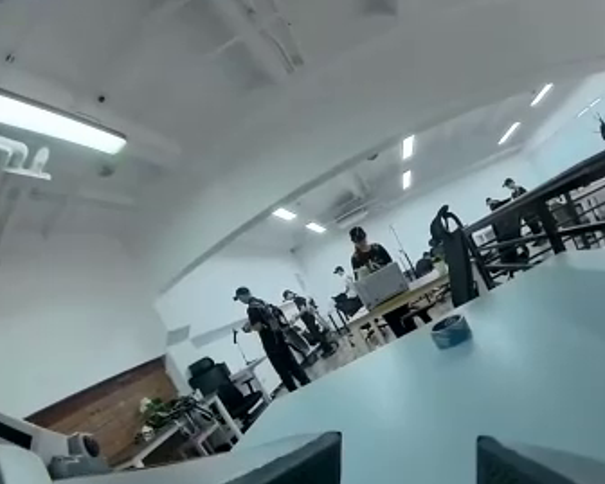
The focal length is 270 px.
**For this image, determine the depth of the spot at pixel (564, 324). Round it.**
Seen from the camera, the spot at pixel (564, 324) lies at a depth of 1 foot.

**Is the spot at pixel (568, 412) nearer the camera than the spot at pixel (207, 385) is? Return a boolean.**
true

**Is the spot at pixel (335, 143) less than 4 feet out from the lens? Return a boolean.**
false

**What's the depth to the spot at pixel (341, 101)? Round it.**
Relative to the camera, the spot at pixel (341, 101) sits at a depth of 9 feet.

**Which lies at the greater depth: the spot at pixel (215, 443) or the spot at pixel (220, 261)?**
In this photo, of the spot at pixel (215, 443) and the spot at pixel (220, 261), the more distant one is the spot at pixel (220, 261).

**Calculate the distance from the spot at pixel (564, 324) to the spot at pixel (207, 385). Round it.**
From the spot at pixel (564, 324) to the spot at pixel (207, 385) it is 12 feet.

